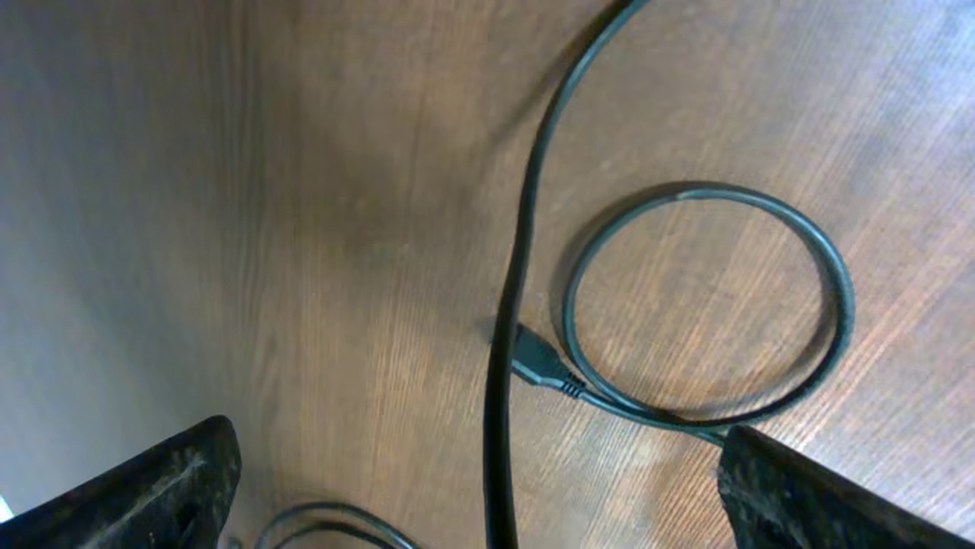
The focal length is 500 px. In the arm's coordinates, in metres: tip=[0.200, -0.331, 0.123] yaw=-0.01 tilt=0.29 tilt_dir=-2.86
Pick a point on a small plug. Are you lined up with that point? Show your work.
Small plug: pixel (540, 366)
Going straight down, the gripper lands at: (574, 206)
Offset right in the image ≈ -0.008 m
Offset up in the image ≈ -0.084 m
Image right, in the arm's axes = (cos(yaw), sin(yaw)) = (cos(-0.01), sin(-0.01)) = (1.000, -0.010)
Image up, in the arm's axes = (-sin(yaw), cos(yaw)) = (0.010, 1.000)
Move = offset right × image right + offset up × image up = -0.008 × (1.000, -0.010) + (-0.084) × (0.010, 1.000) = (-0.009, -0.084) m
Goal = tip + move = (0.200, -0.331) + (-0.009, -0.084) = (0.191, -0.415) m
Distance to move = √((-0.009)² + (-0.084)²) = 0.084 m
Lined up (within 0.02 m)? 0.084 ≥ 0.02, so no
